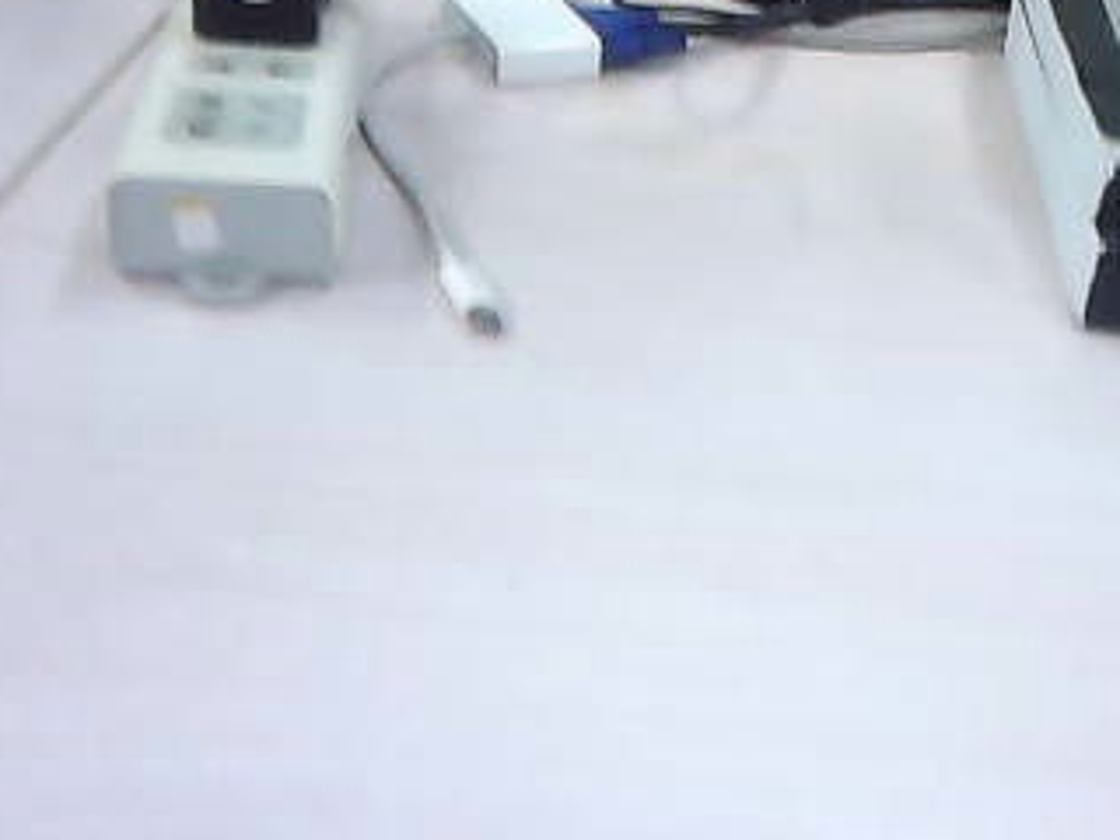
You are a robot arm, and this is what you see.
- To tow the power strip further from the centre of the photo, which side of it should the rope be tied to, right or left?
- left
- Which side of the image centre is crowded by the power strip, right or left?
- left
